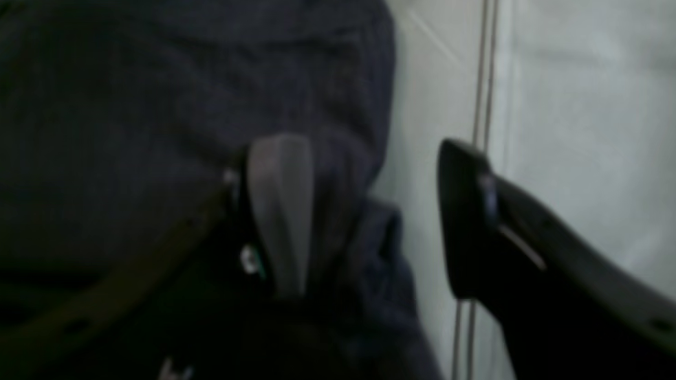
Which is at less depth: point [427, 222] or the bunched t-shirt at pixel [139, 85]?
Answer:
point [427, 222]
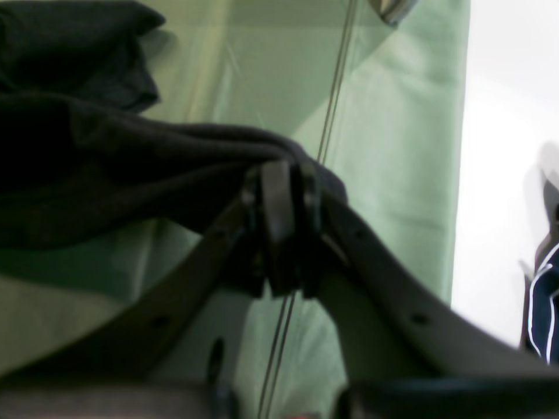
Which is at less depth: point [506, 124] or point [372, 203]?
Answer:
point [372, 203]
